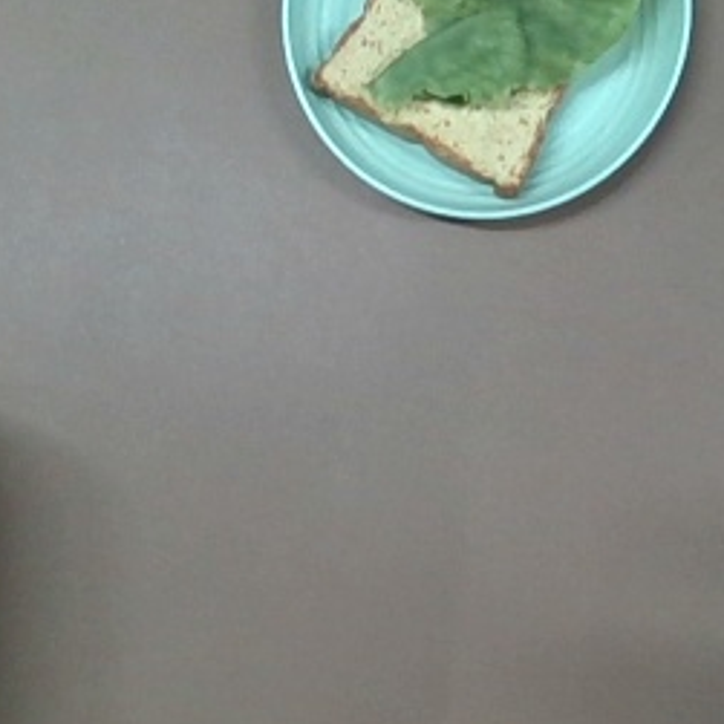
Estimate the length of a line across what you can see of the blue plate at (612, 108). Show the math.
True span ~ 19.9 cm
Edge pixels: (284, 11), (690, 11)
Span in the image = 690 - 284 = 406 px
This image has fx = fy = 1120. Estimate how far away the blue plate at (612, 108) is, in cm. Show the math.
Distance = focal length * true span / span in the image = 1120 * 19.9 / 406 = 54.9 cm
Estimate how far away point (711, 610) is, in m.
0.576
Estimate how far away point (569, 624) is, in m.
0.581
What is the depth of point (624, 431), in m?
0.573
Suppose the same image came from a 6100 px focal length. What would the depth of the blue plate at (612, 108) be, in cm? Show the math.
Distance = focal length * true span / span in the image = 6100 * 19.9 / 406 = 299.0 cm
